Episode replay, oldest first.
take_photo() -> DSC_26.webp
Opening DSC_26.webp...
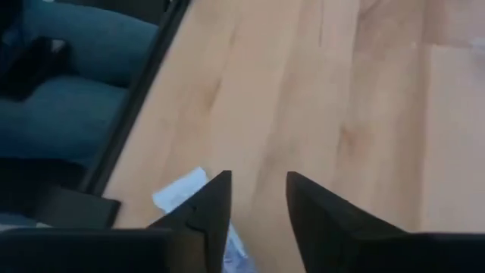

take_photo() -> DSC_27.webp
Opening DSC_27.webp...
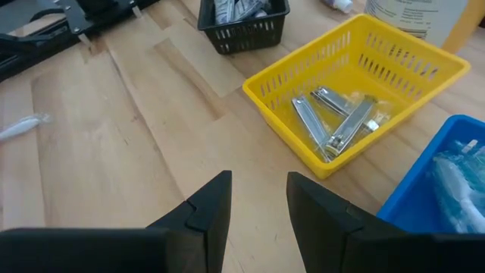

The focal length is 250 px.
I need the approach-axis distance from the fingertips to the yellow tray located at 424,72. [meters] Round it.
0.13 meters
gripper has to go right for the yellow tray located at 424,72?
yes
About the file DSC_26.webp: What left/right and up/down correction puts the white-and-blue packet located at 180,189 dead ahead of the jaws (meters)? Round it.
0.05 meters to the left, 0.03 meters down
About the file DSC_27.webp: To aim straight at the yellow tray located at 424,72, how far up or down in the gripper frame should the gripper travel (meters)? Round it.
0.03 meters up
